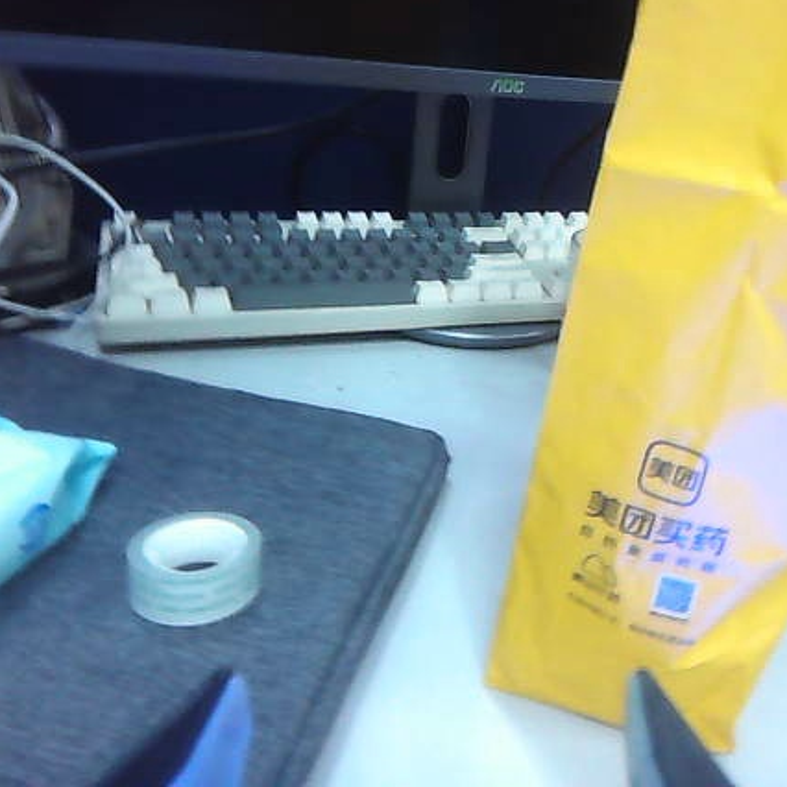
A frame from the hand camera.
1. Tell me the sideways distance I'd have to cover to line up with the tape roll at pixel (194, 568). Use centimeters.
11.2 cm left
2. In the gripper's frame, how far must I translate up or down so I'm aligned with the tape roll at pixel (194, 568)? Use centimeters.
14.7 cm down
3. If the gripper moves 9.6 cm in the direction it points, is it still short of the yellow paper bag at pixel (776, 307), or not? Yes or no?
yes
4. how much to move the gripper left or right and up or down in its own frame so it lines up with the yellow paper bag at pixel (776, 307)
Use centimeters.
8.2 cm right, then 2.6 cm down
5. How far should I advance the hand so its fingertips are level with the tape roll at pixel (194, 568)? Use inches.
about 6.7 in
